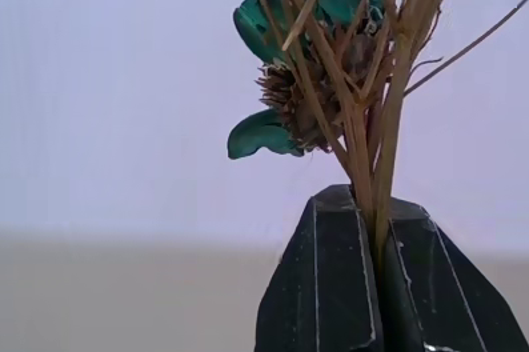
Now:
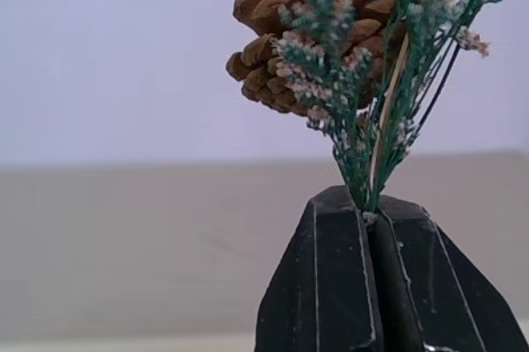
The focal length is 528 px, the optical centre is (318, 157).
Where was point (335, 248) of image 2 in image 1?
on the gripper
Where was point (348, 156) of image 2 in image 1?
moved
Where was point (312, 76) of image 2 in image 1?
moved
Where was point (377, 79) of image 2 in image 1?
moved
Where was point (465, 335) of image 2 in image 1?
on the gripper
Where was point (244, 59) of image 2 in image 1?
moved
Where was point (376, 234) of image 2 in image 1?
on the gripper
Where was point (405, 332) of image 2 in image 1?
on the gripper
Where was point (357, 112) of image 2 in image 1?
moved
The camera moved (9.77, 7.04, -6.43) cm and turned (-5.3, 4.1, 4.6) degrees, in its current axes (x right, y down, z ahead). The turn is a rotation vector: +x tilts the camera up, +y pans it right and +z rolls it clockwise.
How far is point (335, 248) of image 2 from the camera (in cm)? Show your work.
Match in image 1: it moves with the camera, so can't triangulate
Depth by eye ≈ 7.4 cm
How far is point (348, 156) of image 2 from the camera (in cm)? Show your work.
Match in image 1: it moved, so can't triangulate
Depth by eye ≈ 9.2 cm
